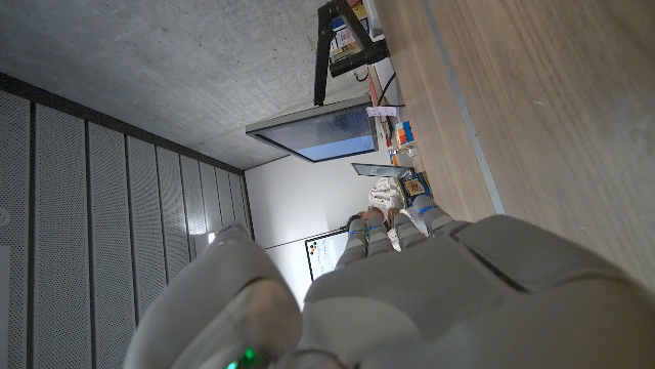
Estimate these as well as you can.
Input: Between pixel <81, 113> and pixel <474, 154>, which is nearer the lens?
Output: Pixel <474, 154>
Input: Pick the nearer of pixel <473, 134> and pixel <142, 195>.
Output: Pixel <473, 134>
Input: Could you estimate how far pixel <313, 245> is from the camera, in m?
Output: 2.22m
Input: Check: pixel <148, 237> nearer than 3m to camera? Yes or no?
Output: Yes
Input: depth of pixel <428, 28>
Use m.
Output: 0.30m
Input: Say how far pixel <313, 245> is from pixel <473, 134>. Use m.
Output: 2.05m
